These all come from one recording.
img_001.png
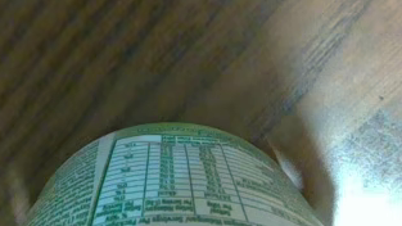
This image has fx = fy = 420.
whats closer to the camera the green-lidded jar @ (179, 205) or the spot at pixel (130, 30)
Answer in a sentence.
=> I'd say the green-lidded jar @ (179, 205).
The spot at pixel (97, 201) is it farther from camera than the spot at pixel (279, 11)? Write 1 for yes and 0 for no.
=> 0
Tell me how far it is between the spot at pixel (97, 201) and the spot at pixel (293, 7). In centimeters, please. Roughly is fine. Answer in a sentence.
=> That's roughly 6 cm.
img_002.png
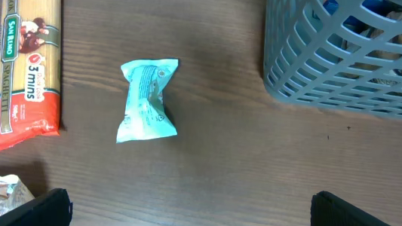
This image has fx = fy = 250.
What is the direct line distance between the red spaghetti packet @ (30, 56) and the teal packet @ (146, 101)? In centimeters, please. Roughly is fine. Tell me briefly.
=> Looks like 19 cm.
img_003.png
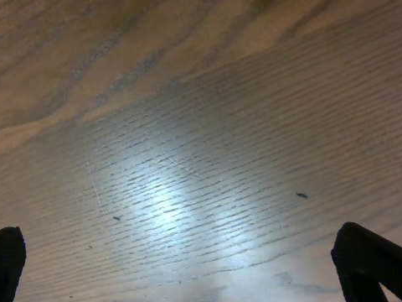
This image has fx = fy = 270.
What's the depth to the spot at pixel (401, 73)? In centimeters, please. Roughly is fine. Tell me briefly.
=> 18 cm from the camera.
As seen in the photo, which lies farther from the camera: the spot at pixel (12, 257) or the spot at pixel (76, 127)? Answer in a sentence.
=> The farther one is the spot at pixel (76, 127).
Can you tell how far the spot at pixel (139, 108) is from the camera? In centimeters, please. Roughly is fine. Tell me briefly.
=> Looks like 18 cm.
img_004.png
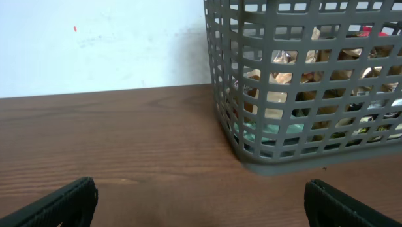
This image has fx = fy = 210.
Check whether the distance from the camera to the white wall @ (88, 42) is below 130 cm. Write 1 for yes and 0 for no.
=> 1
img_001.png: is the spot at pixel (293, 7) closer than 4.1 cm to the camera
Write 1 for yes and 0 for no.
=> 0
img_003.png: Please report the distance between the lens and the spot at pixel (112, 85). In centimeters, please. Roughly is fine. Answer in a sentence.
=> The depth is 18 cm.
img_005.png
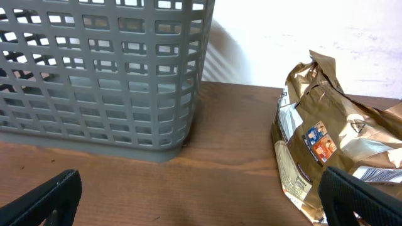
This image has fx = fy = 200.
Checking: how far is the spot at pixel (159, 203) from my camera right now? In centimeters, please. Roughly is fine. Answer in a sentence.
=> It's 27 cm away.
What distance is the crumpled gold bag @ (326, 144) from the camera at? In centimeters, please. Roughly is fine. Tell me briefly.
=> Looks like 22 cm.
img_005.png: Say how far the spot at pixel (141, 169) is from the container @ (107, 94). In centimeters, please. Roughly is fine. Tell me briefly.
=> Close to 14 cm.
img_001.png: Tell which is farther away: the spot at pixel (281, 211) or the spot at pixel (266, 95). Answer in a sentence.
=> The spot at pixel (266, 95) is further.
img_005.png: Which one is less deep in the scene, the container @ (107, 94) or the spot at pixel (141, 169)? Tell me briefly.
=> The container @ (107, 94).
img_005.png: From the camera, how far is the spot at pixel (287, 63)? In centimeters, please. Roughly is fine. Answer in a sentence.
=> It's roughly 58 cm from the lens.
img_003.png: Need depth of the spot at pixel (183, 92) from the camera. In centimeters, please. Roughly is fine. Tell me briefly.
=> Approximately 18 cm.
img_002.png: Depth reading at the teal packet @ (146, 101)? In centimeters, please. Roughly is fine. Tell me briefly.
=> 31 cm from the camera.
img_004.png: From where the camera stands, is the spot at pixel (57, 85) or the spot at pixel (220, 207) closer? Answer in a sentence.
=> Pretty sure it's the spot at pixel (220, 207).
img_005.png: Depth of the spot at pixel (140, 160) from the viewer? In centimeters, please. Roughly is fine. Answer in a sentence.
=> I'd say 33 cm.
